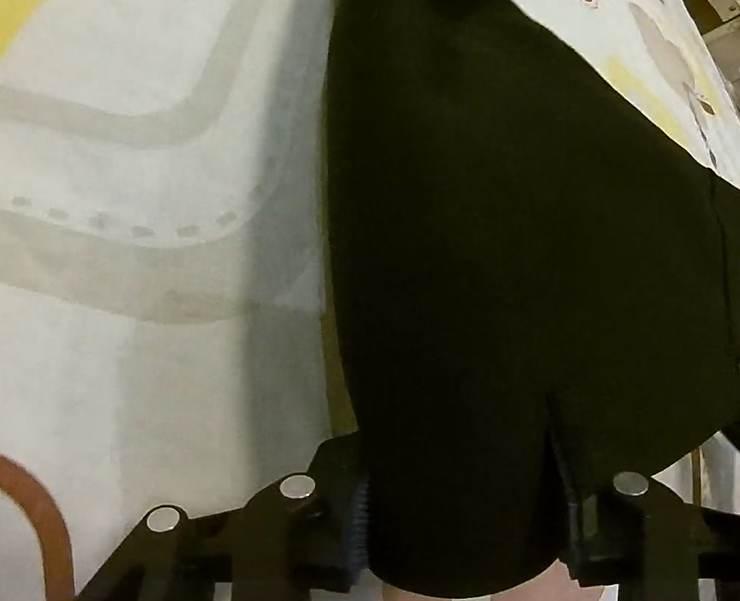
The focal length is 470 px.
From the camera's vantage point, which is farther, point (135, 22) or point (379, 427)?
point (135, 22)

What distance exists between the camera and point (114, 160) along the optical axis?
116mm

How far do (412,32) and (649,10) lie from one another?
2.336 feet

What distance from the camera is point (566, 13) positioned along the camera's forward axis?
32.2 cm

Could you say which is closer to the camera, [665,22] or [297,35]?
[297,35]

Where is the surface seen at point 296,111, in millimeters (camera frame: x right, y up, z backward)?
(-28, 65, -153)

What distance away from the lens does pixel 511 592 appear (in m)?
0.145

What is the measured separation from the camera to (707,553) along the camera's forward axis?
55 millimetres

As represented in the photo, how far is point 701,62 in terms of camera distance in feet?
2.349

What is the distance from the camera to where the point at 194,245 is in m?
0.124

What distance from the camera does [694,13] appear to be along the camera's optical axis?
161.2 cm

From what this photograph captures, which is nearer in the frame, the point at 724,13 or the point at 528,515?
the point at 528,515

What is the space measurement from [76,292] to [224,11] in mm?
113

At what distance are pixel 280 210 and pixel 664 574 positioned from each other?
0.134 metres

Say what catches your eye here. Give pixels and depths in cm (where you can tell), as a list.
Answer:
- patterned bed sheet (83, 154): 11.1 cm
- black pants (505, 230)

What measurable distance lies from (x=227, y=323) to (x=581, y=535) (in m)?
0.100

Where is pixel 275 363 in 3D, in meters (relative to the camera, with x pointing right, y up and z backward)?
(-0.027, -0.017, -0.128)

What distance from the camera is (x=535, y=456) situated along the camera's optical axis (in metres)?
0.101
